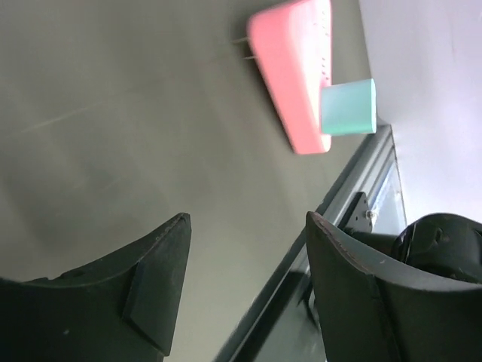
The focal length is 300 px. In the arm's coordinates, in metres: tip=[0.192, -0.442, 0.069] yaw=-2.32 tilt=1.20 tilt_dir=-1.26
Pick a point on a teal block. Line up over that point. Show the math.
Teal block: at (349, 103)
Where the gripper would land: (178, 216)
Error right in the picture: about 0.119 m
Error up in the picture: about 0.089 m
Picture right, in the arm's axes = (cos(yaw), sin(yaw)) = (cos(-2.32), sin(-2.32)) = (-0.681, -0.732)
Picture up, in the arm's axes = (-sin(yaw), cos(yaw)) = (0.732, -0.681)
Move = error right * picture right + error up * picture up = 0.119 * (-0.681, -0.732) + 0.089 * (0.732, -0.681) = (-0.016, -0.148) m
Target = tip + move = (0.192, -0.442) + (-0.016, -0.148) = (0.176, -0.590) m
Distance to move = sqrt((-0.016)^2 + (-0.148)^2) = 0.149 m
Lined up already (within 0.02 m)? 0.149 >= 0.02, so no
